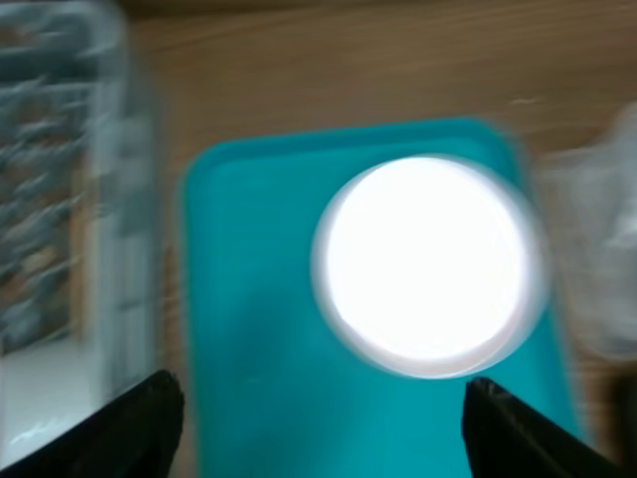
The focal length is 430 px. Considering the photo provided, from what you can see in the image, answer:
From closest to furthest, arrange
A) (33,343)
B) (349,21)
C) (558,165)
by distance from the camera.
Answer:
(33,343) < (558,165) < (349,21)

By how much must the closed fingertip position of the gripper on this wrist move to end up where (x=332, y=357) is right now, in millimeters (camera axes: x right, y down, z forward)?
(11, 65, 265)

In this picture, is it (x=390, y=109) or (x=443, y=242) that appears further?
(x=390, y=109)

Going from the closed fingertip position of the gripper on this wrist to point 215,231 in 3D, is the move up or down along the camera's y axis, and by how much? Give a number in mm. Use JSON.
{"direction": "up", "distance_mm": 40}

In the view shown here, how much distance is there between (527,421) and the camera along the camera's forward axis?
7.0 cm

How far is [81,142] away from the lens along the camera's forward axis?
37.2 cm

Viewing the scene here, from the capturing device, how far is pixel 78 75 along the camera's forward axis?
14.66 inches

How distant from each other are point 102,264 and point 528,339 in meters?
0.339

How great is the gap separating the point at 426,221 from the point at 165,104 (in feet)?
0.870

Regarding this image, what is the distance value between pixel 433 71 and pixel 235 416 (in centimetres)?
36.4

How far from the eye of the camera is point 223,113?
0.405 m

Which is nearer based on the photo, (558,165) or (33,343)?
(33,343)

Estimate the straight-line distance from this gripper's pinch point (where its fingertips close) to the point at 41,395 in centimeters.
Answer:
22.4

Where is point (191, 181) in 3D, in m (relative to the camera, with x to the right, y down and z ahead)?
(-0.111, -0.050, 0.378)

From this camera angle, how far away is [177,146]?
39.7 cm

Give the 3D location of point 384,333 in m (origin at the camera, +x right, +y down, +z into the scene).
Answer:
(0.054, 0.079, 0.357)

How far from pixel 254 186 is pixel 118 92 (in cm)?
12.9

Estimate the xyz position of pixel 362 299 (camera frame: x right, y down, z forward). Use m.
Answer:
(0.037, 0.051, 0.362)

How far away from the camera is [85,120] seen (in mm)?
377

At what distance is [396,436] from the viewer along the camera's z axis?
0.350 m

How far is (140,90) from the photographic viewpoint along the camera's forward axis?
0.361 metres

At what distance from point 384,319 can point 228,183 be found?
7.10 inches

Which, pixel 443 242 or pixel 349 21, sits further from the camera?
pixel 349 21

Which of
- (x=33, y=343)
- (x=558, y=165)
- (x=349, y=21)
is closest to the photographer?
(x=33, y=343)

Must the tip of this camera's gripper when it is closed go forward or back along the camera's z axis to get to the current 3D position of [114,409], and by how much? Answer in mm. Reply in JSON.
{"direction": "back", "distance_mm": 22}

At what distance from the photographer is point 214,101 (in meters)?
0.408

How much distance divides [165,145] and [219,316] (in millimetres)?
165
